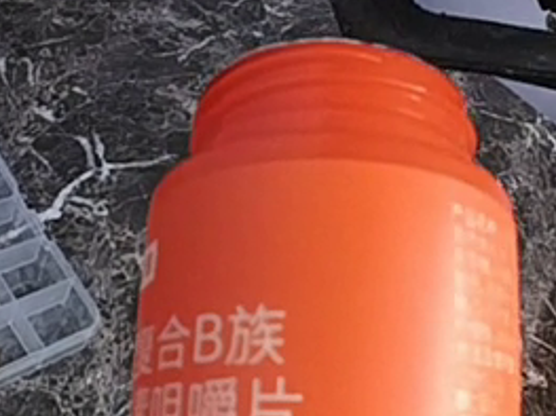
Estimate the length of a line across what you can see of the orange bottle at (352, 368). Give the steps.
Actual span ≈ 4.4 cm
Edge pixels: (134, 368), (519, 368)
Span in the image = 519 − 134 = 385 px
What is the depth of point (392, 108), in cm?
8.8
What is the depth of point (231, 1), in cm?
54.9
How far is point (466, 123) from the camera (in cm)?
9.7
